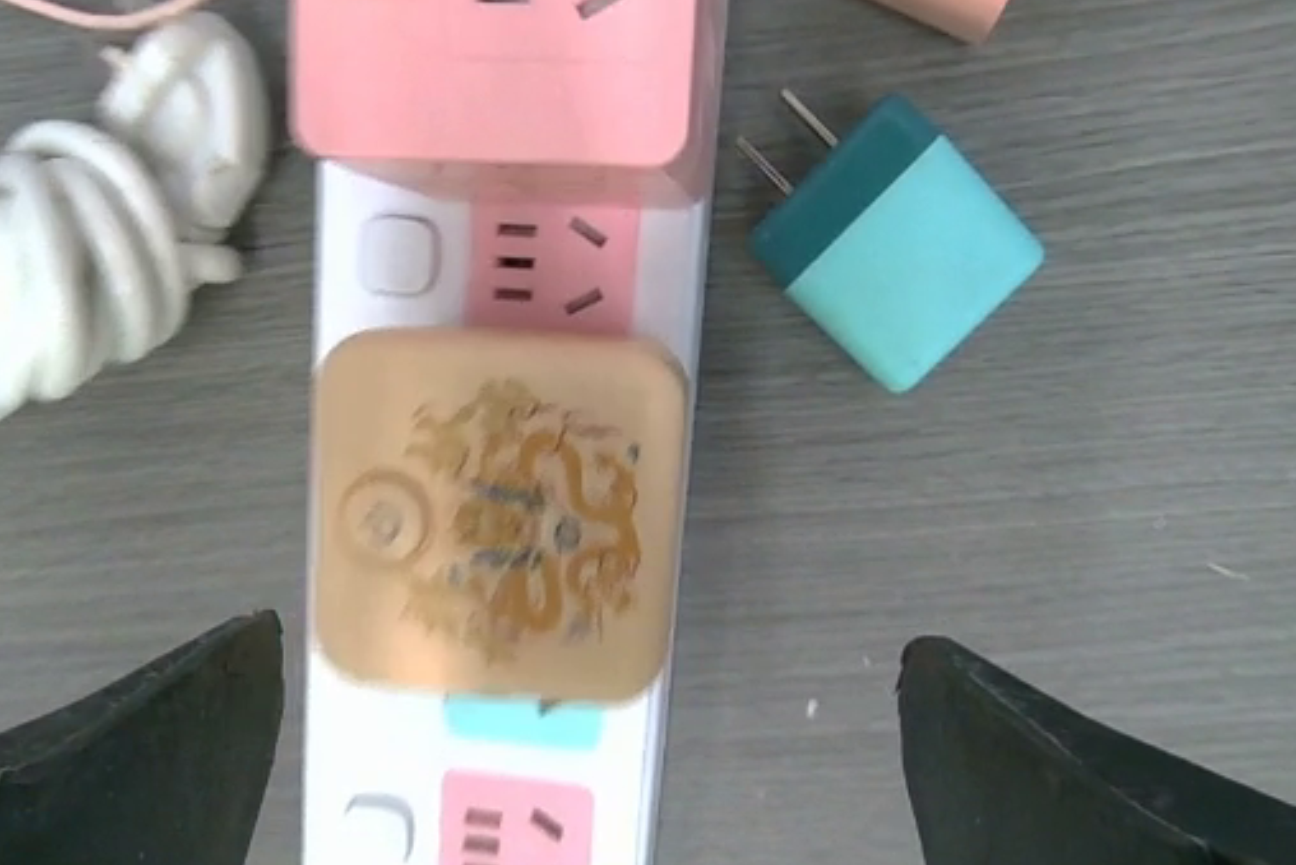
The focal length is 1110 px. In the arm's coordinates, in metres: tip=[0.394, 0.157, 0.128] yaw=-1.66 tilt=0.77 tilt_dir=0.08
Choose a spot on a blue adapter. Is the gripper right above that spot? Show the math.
Blue adapter: pixel (899, 251)
Going straight down, the gripper lands at: (609, 623)
Error right in the image: about 0.047 m
Error up in the image: about 0.062 m
Image right, in the arm's axes = (cos(yaw), sin(yaw)) = (cos(-1.66), sin(-1.66)) = (-0.089, -0.996)
Image up, in the arm's axes = (-sin(yaw), cos(yaw)) = (0.996, -0.089)
Move = error right * image right + error up * image up = 0.047 * (-0.089, -0.996) + 0.062 * (0.996, -0.089) = (0.058, -0.052) m
New position = tip + move = (0.394, 0.157) + (0.058, -0.052) = (0.452, 0.105) m
Length of the move = sqrt(0.058^2 + (-0.052)^2) = 0.078 m
Lined up (within 0.02 m)? 0.078 >= 0.02, so no
